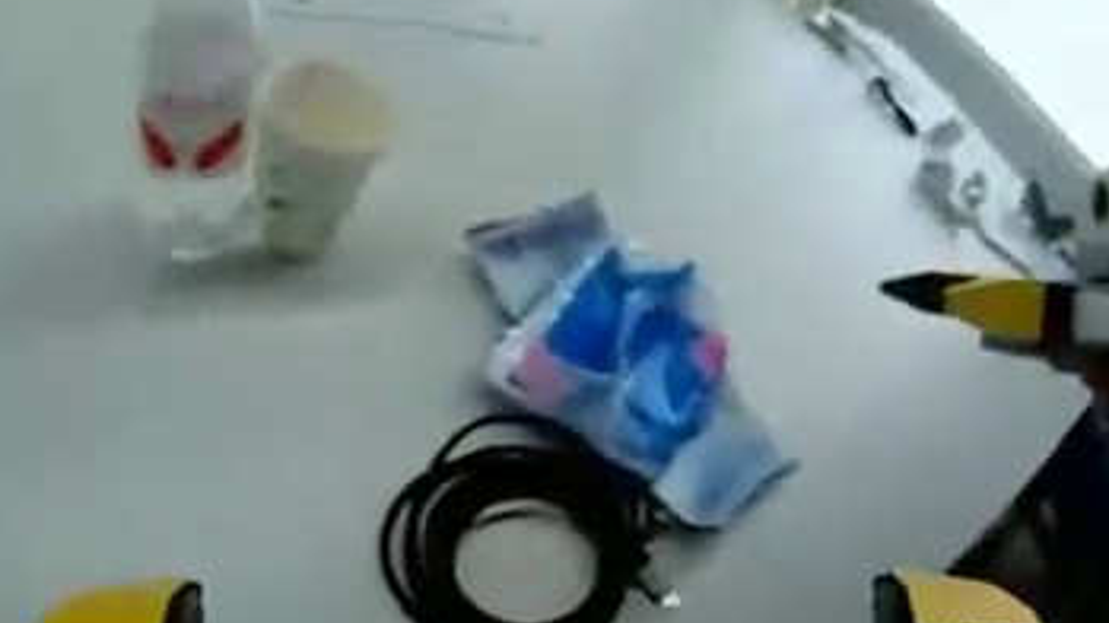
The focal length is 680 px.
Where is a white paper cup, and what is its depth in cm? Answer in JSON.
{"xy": [319, 122], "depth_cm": 30.2}
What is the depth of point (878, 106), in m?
1.079
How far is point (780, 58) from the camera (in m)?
0.954
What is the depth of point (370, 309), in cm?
34.2
